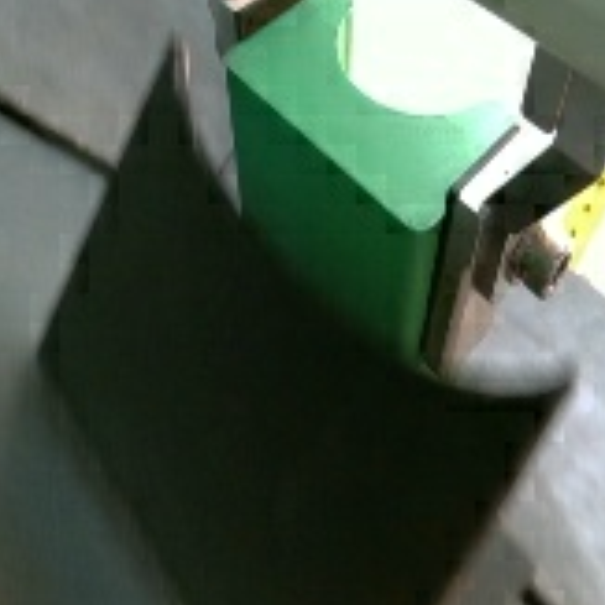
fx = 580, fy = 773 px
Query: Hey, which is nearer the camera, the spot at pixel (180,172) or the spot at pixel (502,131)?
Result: The spot at pixel (502,131).
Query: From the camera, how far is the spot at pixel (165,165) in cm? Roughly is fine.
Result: Somewhere near 15cm.
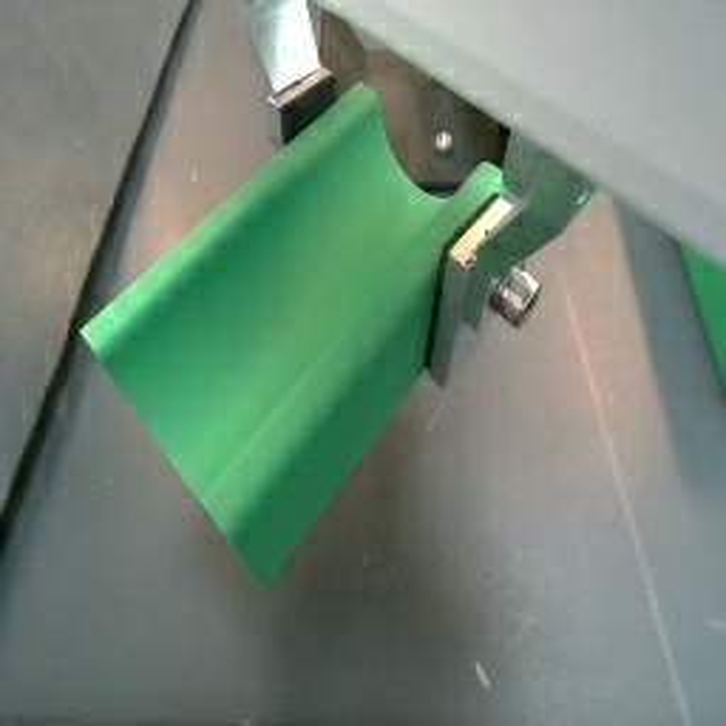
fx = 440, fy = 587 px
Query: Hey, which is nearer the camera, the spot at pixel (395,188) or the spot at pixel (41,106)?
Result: The spot at pixel (395,188).
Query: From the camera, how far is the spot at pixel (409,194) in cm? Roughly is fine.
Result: Somewhere near 16cm.
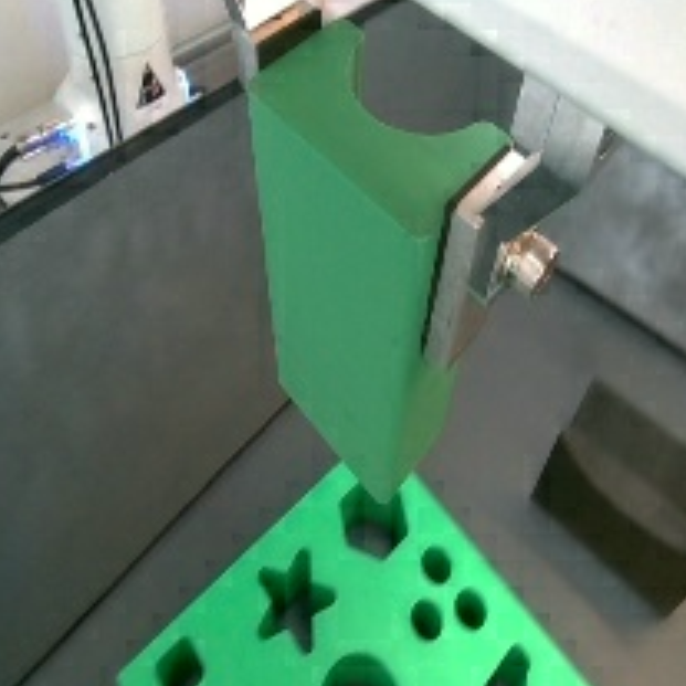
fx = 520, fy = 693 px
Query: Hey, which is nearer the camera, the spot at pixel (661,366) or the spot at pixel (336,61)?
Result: The spot at pixel (336,61).
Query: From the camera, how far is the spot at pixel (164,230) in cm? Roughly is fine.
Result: Somewhere near 43cm.
